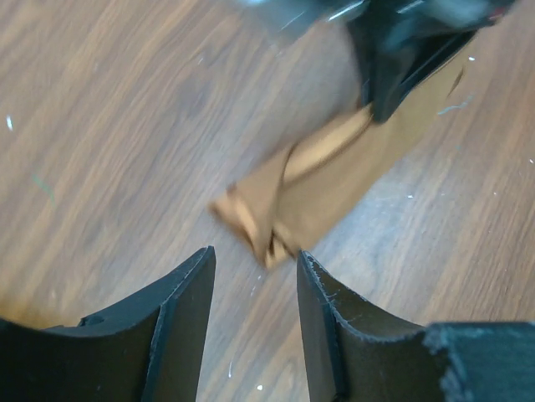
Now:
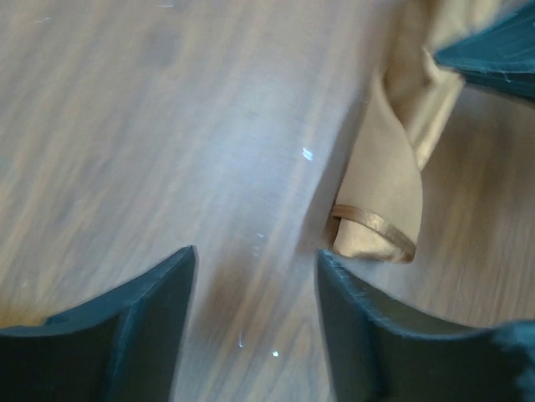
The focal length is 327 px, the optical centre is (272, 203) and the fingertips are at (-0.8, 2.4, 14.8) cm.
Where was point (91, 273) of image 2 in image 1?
[108, 293]
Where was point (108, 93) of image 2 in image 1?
[140, 134]
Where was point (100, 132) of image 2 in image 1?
[130, 169]
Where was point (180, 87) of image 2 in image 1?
[202, 134]
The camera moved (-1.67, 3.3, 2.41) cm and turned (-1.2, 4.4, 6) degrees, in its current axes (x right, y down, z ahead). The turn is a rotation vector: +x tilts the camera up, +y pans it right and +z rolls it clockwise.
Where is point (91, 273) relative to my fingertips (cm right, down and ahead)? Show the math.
In image 1: (108, 293)
Lens distortion: small
Corrected for the turn = (108, 293) rotated by (1.2, -4.4, -6) degrees = (87, 308)
Parallax in y = 308 − 273 = 35 px
Pixels from centre = 308 − 203 = 105 px
Depth = (focal length × move down − pixels from centre × move ahead) ÷ parallax = (327 × 3.3 − 105 × 2.41) ÷ 35 = (1079.1 − 253.05) ÷ 35 = 826.05 ÷ 35 = 23.6 cm
Right of the camera ≈ -13.3 cm
Down from the camera ≈ 5.1 cm
Offset = (right, down, depth) − fingertips = (-13.3, 5.1, 23.6) − (-0.8, 2.4, 14.8) = (-12.5, 2.7, 8.8) cm
If I closed now, would that point be between the fingertips? no
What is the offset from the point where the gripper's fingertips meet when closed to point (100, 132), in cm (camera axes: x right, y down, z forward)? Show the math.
In image 1: (130, 169)
Lens distortion: small
Corrected for the turn = (130, 169) rotated by (1.2, -4.4, -6) degrees = (95, 178)
Parallax in y = 178 − 132 = 46 px
Pixels from centre = 178 − 203 = -25 px
Depth = (focal length × move down − pixels from centre × move ahead) ÷ parallax = (327 × 3.3 − (-25) × 2.41) ÷ 46 = (1079.1 − (-60.25)) ÷ 46 = 1139.35 ÷ 46 = 24.8 cm
Right of the camera ≈ -13.2 cm
Down from the camera ≈ -5.4 cm
Offset = (right, down, depth) − fingertips = (-13.2, -5.4, 24.8) − (-0.8, 2.4, 14.8) = (-12.4, -7.8, 10.0) cm
If I closed now, would that point be between the fingertips? no
